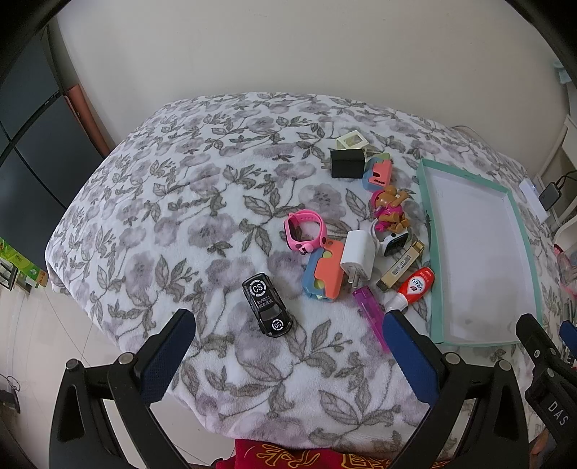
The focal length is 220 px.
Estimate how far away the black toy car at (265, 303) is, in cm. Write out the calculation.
Physical size ≈ 7.0 cm
Endpoints: (252, 276), (281, 335)
Size in pixels = √((281 − 252)² + (335 − 276)²) = 66 px
Distance = focal length × physical size ÷ size in pixels = 220 × 7.0 ÷ 66 = 23.3 cm
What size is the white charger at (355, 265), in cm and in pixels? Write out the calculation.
Physical size ≈ 6.6 cm
Endpoints: (352, 286), (363, 230)
Size in pixels = √((363 − 352)² + (286 − 230)²) = 57 px
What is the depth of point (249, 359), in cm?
21.6
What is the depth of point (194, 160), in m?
0.397
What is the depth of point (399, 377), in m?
0.191
